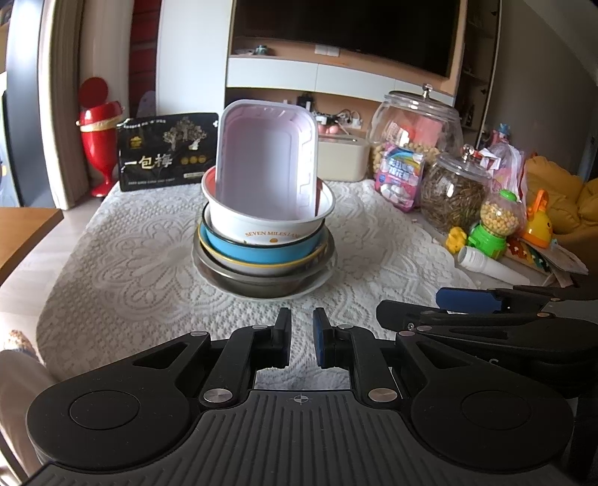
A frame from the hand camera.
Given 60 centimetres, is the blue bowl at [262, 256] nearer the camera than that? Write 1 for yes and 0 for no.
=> 1
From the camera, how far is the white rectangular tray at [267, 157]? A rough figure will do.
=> around 34 centimetres
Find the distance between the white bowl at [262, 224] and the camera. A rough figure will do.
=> around 26 centimetres
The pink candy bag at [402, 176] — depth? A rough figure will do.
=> around 60 centimetres
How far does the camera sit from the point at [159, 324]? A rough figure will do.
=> around 28 centimetres
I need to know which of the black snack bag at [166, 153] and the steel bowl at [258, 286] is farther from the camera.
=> the black snack bag
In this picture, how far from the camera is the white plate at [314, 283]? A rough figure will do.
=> around 31 centimetres
